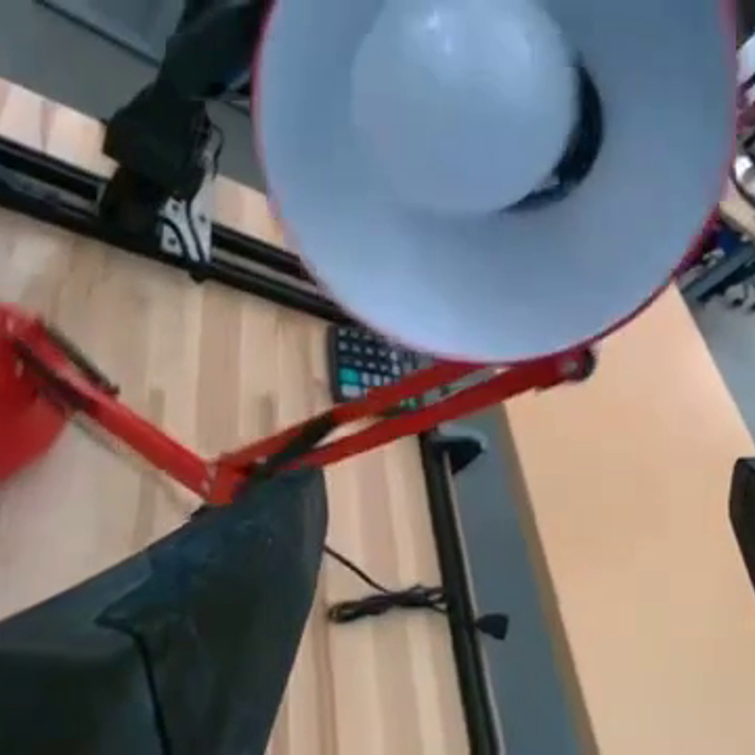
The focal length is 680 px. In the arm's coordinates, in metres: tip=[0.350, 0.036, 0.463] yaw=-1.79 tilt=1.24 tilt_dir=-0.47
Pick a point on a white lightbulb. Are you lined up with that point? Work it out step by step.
White lightbulb: at (468, 74)
Spot straight below the gripper: below the image
Gap right in the image ≈ -0.023 m
Gap up in the image ≈ 0.113 m
Image right, in the arm's axes = (cos(yaw), sin(yaw)) = (cos(-1.79), sin(-1.79)) = (-0.217, -0.976)
Image up, in the arm's axes = (-sin(yaw), cos(yaw)) = (0.976, -0.217)
Move = gap right × image right + gap up × image up = -0.023 × (-0.217, -0.976) + 0.113 × (0.976, -0.217) = (0.115, -0.002) m
Goal = tip + move = (0.350, 0.036) + (0.115, -0.002) = (0.465, 0.034) m
Length of the move = √(0.115² + (-0.002)²) = 0.115 m
Lined up (within 0.02 m)? 0.115 ≥ 0.02, so no
